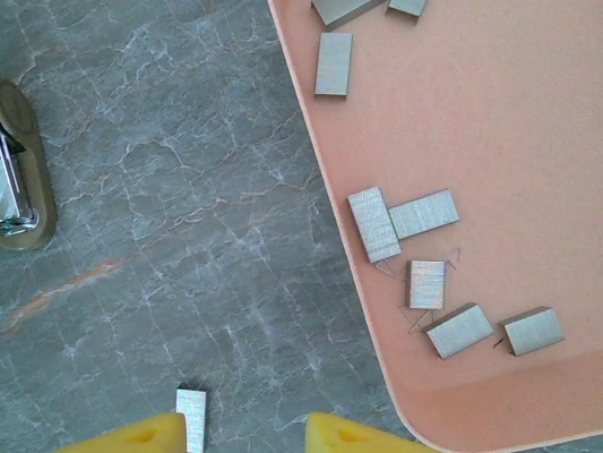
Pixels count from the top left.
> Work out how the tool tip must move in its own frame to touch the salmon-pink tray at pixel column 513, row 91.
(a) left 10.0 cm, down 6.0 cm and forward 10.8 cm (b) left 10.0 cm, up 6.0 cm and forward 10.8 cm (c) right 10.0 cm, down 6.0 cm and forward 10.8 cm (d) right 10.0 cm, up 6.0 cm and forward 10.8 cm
(d) right 10.0 cm, up 6.0 cm and forward 10.8 cm
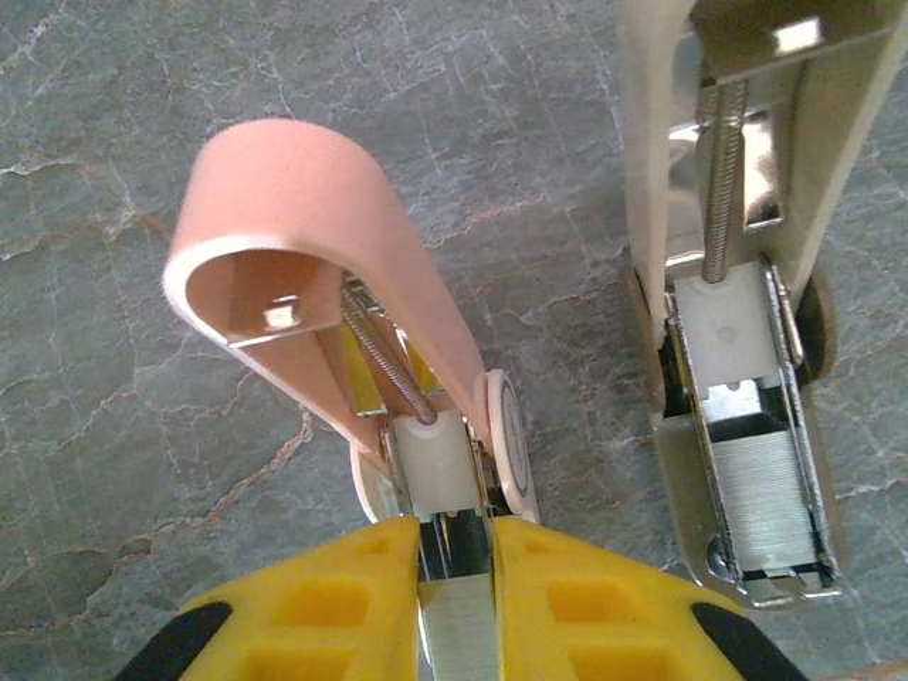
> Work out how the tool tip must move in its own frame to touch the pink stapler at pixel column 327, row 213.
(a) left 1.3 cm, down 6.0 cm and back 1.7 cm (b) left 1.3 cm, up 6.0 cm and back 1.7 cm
(b) left 1.3 cm, up 6.0 cm and back 1.7 cm
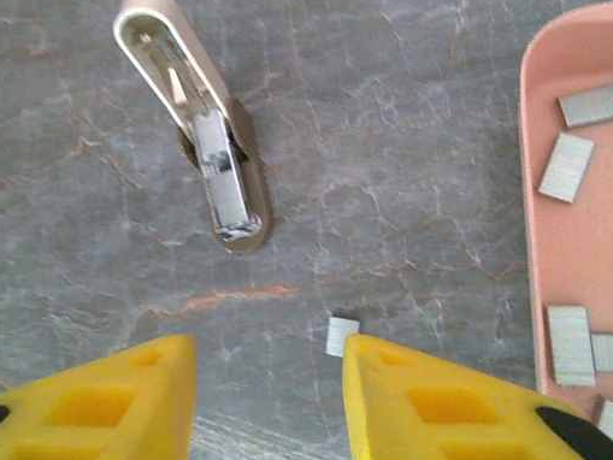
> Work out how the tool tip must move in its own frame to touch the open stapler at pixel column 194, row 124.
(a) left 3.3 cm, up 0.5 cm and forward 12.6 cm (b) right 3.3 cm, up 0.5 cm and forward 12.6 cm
(a) left 3.3 cm, up 0.5 cm and forward 12.6 cm
